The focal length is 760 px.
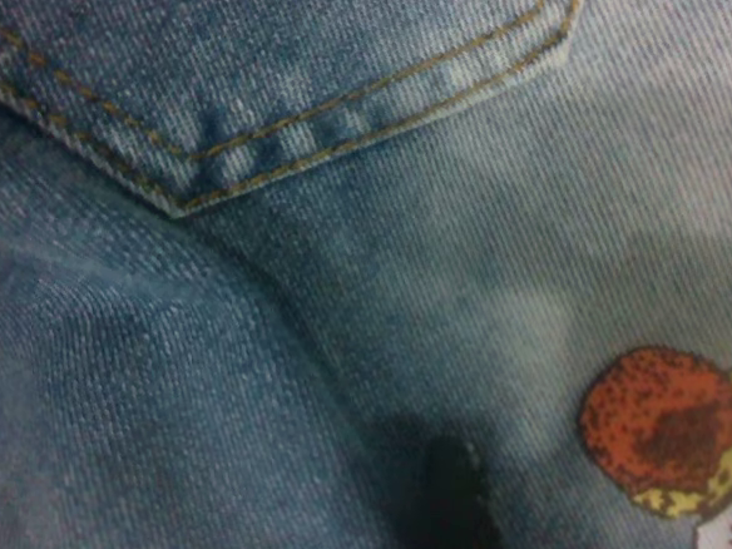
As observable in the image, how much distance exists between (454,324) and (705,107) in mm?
53

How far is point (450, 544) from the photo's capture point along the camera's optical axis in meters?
0.091

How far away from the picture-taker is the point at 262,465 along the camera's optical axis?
116 mm

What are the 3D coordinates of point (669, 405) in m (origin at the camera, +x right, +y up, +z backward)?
(0.045, -0.020, -0.116)

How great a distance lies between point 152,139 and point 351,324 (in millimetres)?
44

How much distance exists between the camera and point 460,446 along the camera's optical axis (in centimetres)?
11.8

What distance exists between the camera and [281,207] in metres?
0.126

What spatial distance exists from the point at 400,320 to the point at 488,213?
0.023 m

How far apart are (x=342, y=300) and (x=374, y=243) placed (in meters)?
0.011

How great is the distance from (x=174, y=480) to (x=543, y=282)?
2.57 inches

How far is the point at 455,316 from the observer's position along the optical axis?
4.90 inches

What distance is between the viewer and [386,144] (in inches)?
5.02

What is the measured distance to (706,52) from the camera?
124 mm

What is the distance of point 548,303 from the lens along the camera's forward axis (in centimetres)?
12.4

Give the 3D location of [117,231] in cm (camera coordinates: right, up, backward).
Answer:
(-4.0, 0.7, -12.2)

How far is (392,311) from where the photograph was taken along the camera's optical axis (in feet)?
0.408

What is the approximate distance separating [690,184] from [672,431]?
3.9cm

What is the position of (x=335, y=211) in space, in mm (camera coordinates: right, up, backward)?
(-5, 11, -126)
